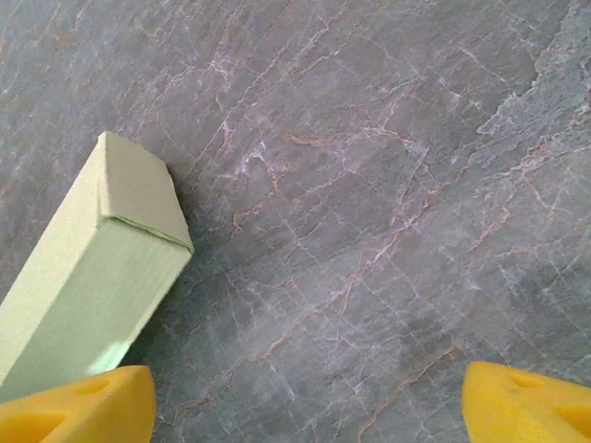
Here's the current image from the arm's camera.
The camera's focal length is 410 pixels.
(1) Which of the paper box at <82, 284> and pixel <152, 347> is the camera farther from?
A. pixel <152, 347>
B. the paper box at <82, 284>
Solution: A
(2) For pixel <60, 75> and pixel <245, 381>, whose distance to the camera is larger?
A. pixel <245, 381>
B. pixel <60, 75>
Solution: B
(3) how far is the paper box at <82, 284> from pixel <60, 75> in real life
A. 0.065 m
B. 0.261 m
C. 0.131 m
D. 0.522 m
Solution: B
